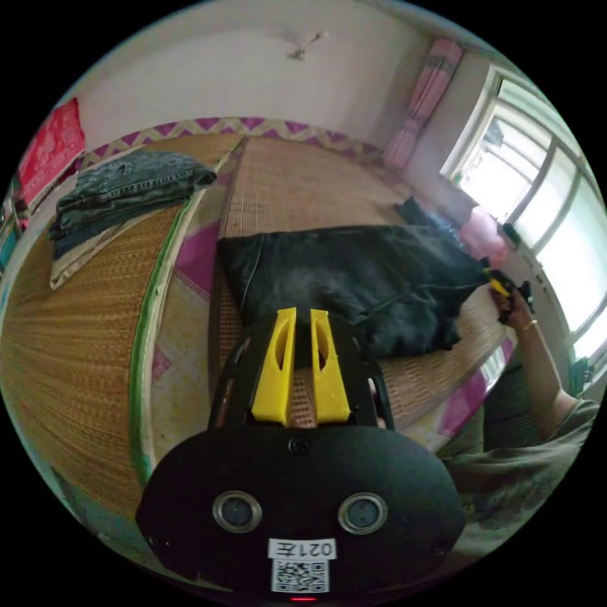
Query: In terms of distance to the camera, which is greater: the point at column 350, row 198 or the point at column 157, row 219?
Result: point at column 350, row 198
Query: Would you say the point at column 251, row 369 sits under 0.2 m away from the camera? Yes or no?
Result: yes
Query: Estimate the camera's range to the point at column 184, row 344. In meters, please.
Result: 0.203
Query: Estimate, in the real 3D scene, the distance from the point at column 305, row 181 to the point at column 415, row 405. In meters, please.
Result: 0.730
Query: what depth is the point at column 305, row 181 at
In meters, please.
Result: 0.567
